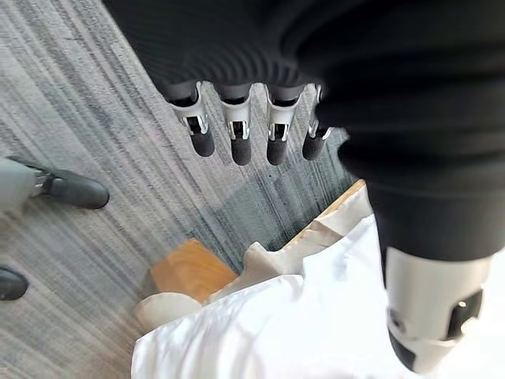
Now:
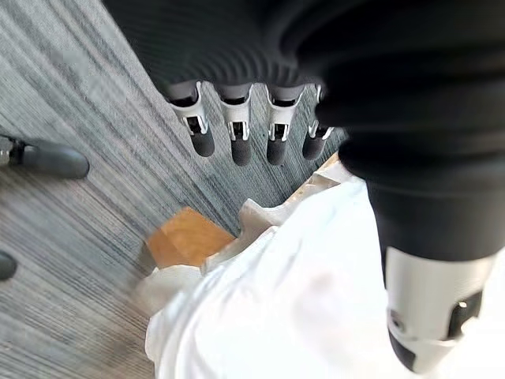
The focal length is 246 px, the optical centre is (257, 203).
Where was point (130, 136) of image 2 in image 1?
[149, 173]
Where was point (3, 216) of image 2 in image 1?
[24, 240]
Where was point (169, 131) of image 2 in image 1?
[184, 169]
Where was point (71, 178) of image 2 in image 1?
[90, 207]
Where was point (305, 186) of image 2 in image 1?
[306, 231]
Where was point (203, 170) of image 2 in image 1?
[211, 205]
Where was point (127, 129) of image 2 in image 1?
[147, 166]
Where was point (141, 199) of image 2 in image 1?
[151, 229]
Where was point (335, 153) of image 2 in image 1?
[335, 200]
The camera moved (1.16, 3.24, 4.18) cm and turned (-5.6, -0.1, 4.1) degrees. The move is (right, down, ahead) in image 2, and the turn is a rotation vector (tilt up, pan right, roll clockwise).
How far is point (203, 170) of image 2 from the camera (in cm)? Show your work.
Match in image 1: (211, 205)
Lens distortion: small
Without the rotation = (211, 205) rotated by (5.6, 0.1, -4.1) degrees = (211, 184)
Parallax in y = 184 - 170 = 14 px
Pixels from centre = 184 - 203 = -19 px
Depth = (focal length * move down - pixels from centre * move ahead) / parallax = (246 * 3.24 - (-19) * 4.18) / 14 = (797.04 - (-79.42)) / 14 = 876.46 / 14 = 62.6 cm
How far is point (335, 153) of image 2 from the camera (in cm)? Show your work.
Match in image 1: (335, 200)
Lens distortion: small
Without the rotation = (335, 200) rotated by (5.6, 0.1, -4.1) degrees = (335, 170)
Parallax in y = 170 - 153 = 17 px
Pixels from centre = 170 - 203 = -33 px
Depth = (focal length * move down - pixels from centre * move ahead) / parallax = (246 * 3.24 - (-33) * 4.18) / 17 = (797.04 - (-137.94)) / 17 = 934.98 / 17 = 55.0 cm
